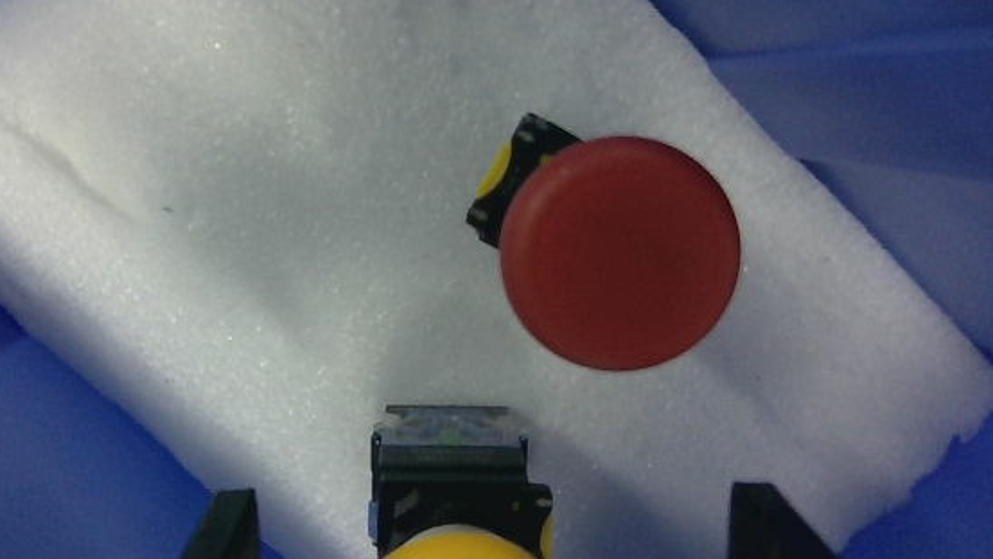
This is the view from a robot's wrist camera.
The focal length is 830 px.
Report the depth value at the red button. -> 12.9 cm.
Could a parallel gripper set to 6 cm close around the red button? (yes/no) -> Yes.
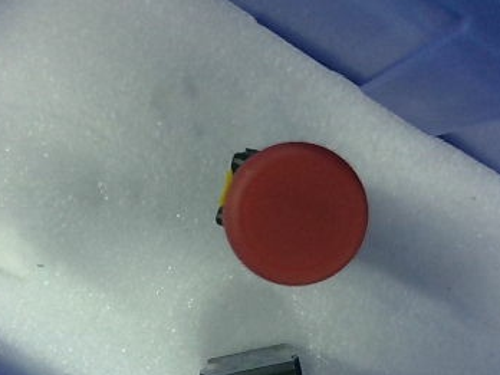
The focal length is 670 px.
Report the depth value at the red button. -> 17.3 cm.
